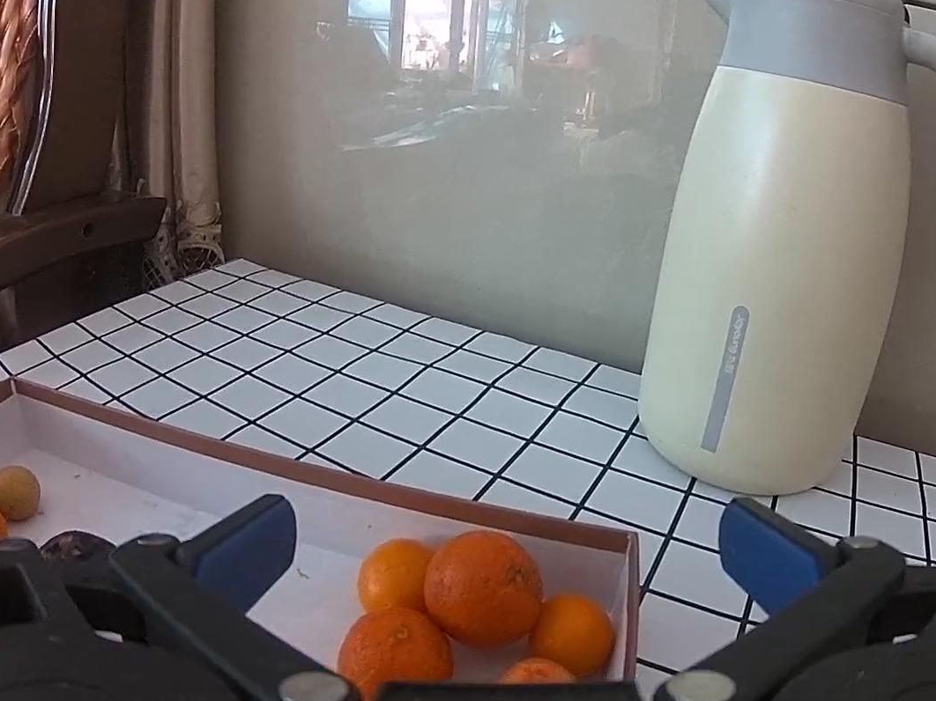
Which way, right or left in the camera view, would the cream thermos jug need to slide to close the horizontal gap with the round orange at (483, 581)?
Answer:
left
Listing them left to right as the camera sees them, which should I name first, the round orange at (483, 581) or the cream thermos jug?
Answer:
the round orange
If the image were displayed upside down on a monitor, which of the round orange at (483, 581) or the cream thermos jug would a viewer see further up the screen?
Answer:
the round orange
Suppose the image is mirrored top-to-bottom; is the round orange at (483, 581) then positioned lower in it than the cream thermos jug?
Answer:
no
